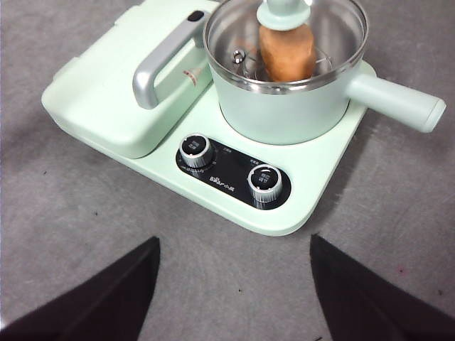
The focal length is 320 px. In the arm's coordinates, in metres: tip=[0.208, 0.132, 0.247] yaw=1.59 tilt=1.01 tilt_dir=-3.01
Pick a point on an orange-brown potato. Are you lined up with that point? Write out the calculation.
Orange-brown potato: pixel (288, 52)
Where the gripper would land if it went straight down: (275, 339)
Error right in the picture ≈ 0.039 m
Error up in the picture ≈ 0.225 m
Picture right, in the arm's axes = (cos(yaw), sin(yaw)) = (cos(1.59), sin(1.59)) = (-0.019, 1.000)
Picture up, in the arm's axes = (-sin(yaw), cos(yaw)) = (-1.000, -0.019)
Move = error right × picture right + error up × picture up = 0.039 × (-0.019, 1.000) + 0.225 × (-1.000, -0.019) = (-0.226, 0.035) m
Target = tip + move = (0.208, 0.132) + (-0.226, 0.035) = (-0.018, 0.167) m
Length of the move = √((-0.226)² + 0.035²) = 0.229 m
Lined up (within 0.02 m)? 0.229 ≥ 0.02, so no
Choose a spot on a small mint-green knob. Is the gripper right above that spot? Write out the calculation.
Small mint-green knob: pixel (277, 14)
Where the gripper would land if it went straight down: (275, 339)
Error right in the picture ≈ 0.031 m
Error up in the picture ≈ 0.232 m
Picture right, in the arm's axes = (cos(yaw), sin(yaw)) = (cos(1.59), sin(1.59)) = (-0.019, 1.000)
Picture up, in the arm's axes = (-sin(yaw), cos(yaw)) = (-1.000, -0.019)
Move = error right × picture right + error up × picture up = 0.031 × (-0.019, 1.000) + 0.232 × (-1.000, -0.019) = (-0.233, 0.027) m
Target = tip + move = (0.208, 0.132) + (-0.233, 0.027) = (-0.025, 0.159) m
Length of the move = √((-0.233)² + 0.027²) = 0.235 m
Lined up (within 0.02 m)? 0.235 ≥ 0.02, so no
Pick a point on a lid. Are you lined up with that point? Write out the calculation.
Lid: pixel (337, 21)
Where the gripper would land if it went straight down: (275, 339)
Error right in the picture ≈ 0.092 m
Error up in the picture ≈ 0.268 m
Picture right, in the arm's axes = (cos(yaw), sin(yaw)) = (cos(1.59), sin(1.59)) = (-0.019, 1.000)
Picture up, in the arm's axes = (-sin(yaw), cos(yaw)) = (-1.000, -0.019)
Move = error right × picture right + error up × picture up = 0.092 × (-0.019, 1.000) + 0.268 × (-1.000, -0.019) = (-0.270, 0.087) m
Target = tip + move = (0.208, 0.132) + (-0.270, 0.087) = (-0.062, 0.219) m
Length of the move = √((-0.270)² + 0.087²) = 0.284 m
Lined up (within 0.02 m)? 0.284 ≥ 0.02, so no
